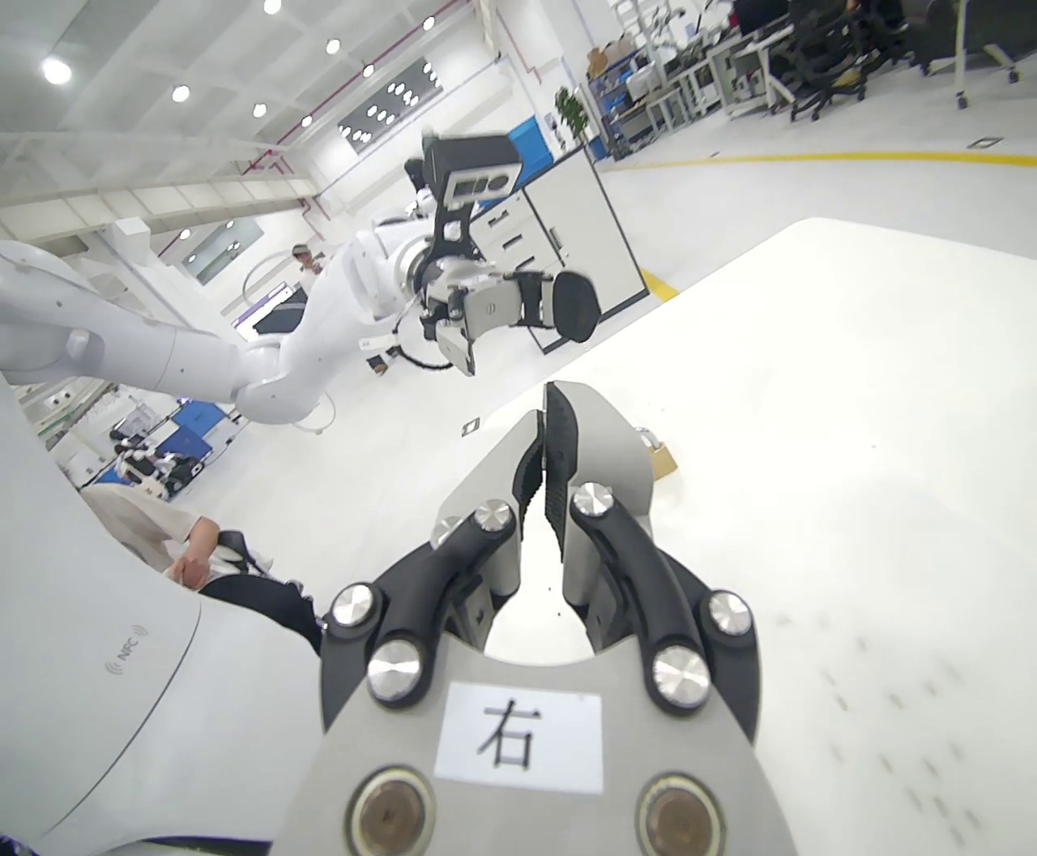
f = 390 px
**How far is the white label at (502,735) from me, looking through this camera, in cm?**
It's about 5.1 cm away.

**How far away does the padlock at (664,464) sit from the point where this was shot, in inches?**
Its depth is about 14.2 in.

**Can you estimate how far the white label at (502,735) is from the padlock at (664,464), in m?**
Around 0.336 m, point to point.

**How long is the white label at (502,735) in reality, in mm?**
About 22 mm.

